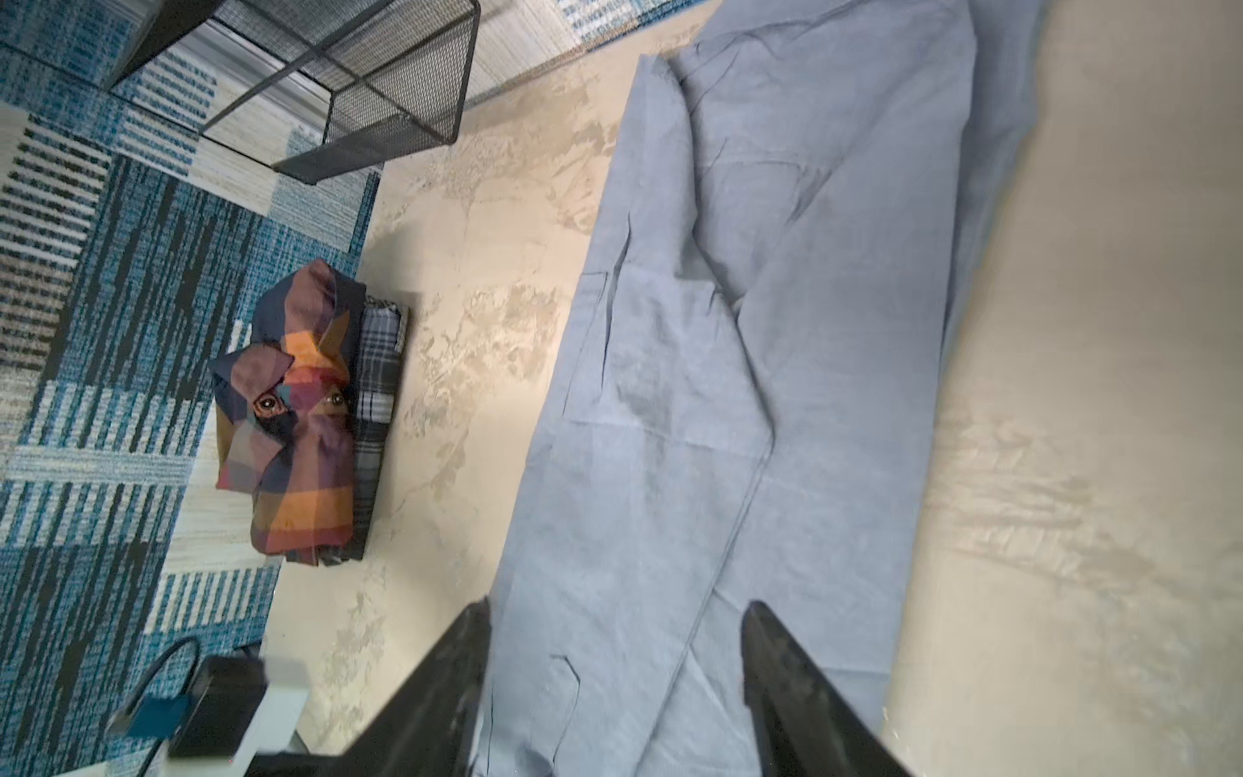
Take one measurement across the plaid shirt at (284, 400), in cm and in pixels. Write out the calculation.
True size ≈ 26.9 cm
Edges: (277, 553), (291, 275)
Apparent size = √((291 − 277)² + (553 − 275)²) = 278 px
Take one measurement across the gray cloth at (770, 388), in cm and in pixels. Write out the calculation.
True size ≈ 25.1 cm
Edges: (563, 337), (932, 429)
Apparent size = √((932 − 563)² + (429 − 337)²) = 380 px
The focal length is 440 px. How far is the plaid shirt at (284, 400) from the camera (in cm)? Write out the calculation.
Depth = focal length × true size ÷ apparent size = 440 × 26.9 ÷ 278 = 42.6 cm
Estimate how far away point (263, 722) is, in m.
0.207
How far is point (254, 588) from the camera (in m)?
0.644
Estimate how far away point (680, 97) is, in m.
0.317
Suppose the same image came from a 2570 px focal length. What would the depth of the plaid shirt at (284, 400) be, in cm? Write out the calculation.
Depth = focal length × true size ÷ apparent size = 2570 × 26.9 ÷ 278 = 248.7 cm
